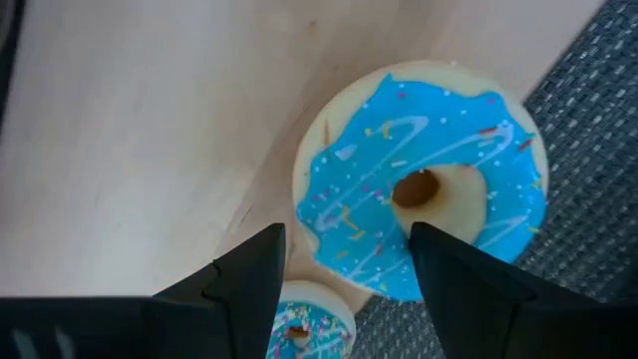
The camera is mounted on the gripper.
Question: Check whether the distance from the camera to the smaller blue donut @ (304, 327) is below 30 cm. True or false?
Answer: true

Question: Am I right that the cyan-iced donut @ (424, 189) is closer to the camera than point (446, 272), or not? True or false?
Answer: false

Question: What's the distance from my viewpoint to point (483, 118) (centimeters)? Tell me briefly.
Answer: Point (483, 118) is at a depth of 8.8 cm.

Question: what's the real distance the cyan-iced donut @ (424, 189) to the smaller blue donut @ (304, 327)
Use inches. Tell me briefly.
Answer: From the cyan-iced donut @ (424, 189) to the smaller blue donut @ (304, 327) it is 2.9 in.

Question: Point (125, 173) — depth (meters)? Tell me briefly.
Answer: Along the camera's viewing axis, point (125, 173) is 0.128 m out.

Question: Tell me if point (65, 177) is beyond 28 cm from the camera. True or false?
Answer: false

